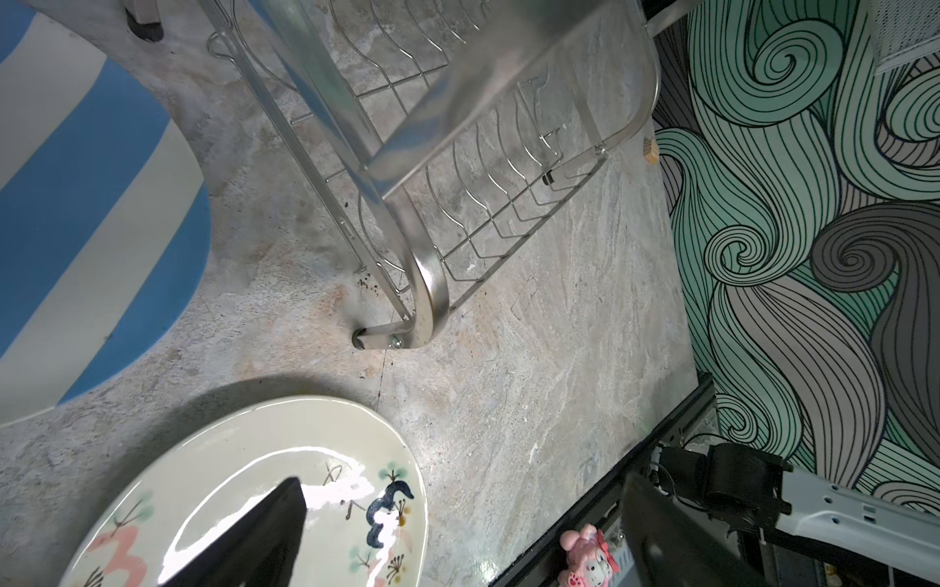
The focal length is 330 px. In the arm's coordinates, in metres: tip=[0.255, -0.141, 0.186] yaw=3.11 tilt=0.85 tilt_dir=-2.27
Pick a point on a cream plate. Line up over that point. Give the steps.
Cream plate: at (324, 441)
Where the gripper would land: (322, 416)
Error right in the image ≈ 0.005 m
Error up in the image ≈ -0.018 m
Image right, in the arm's axes = (cos(yaw), sin(yaw)) = (cos(3.11), sin(3.11)) = (-1.000, 0.032)
Image up, in the arm's axes = (-sin(yaw), cos(yaw)) = (-0.032, -1.000)
Move = error right × image right + error up × image up = 0.005 × (-1.000, 0.032) + (-0.018) × (-0.032, -1.000) = (-0.004, 0.018) m
Goal = tip + move = (0.255, -0.141) + (-0.004, 0.018) = (0.251, -0.123) m
Length of the move = √((-0.004)² + 0.018²) = 0.018 m
Lined up before moving (within 0.02 m)? 0.018 < 0.02, so yes
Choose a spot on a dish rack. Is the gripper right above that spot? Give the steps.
Dish rack: at (438, 88)
Where the gripper would land: (322, 416)
Error right in the image ≈ -0.020 m, ignoring height (the point only appears right of the landing spot because of the viewpoint)
Error up in the image ≈ 0.096 m
Image right, in the arm's axes = (cos(yaw), sin(yaw)) = (cos(3.11), sin(3.11)) = (-1.000, 0.032)
Image up, in the arm's axes = (-sin(yaw), cos(yaw)) = (-0.032, -1.000)
Move = error right × image right + error up × image up = -0.020 × (-1.000, 0.032) + 0.096 × (-0.032, -1.000) = (0.017, -0.097) m
Goal = tip + move = (0.255, -0.141) + (0.017, -0.097) = (0.272, -0.238) m
Length of the move = √(0.017² + (-0.097)²) = 0.098 m
Lined up (within 0.02 m)? 0.098 ≥ 0.02, so no
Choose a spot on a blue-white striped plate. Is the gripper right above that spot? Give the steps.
Blue-white striped plate: at (103, 188)
Where the gripper would land: (322, 416)
Error right in the image ≈ -0.120 m
Error up in the image ≈ 0.123 m
Image right, in the arm's axes = (cos(yaw), sin(yaw)) = (cos(3.11), sin(3.11)) = (-1.000, 0.032)
Image up, in the arm's axes = (-sin(yaw), cos(yaw)) = (-0.032, -1.000)
Move = error right × image right + error up × image up = -0.120 × (-1.000, 0.032) + 0.123 × (-0.032, -1.000) = (0.116, -0.127) m
Goal = tip + move = (0.255, -0.141) + (0.116, -0.127) = (0.371, -0.268) m
Length of the move = √(0.116² + (-0.127)²) = 0.172 m
Lined up (within 0.02 m)? 0.172 ≥ 0.02, so no
